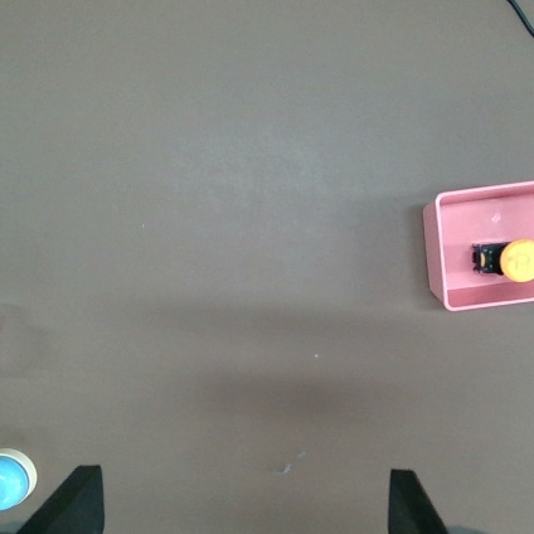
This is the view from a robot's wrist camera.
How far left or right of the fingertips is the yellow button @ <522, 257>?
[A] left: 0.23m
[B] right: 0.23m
[B]
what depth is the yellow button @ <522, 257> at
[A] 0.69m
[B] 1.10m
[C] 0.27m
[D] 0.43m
[D]
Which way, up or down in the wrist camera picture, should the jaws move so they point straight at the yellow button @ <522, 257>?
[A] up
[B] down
[A]
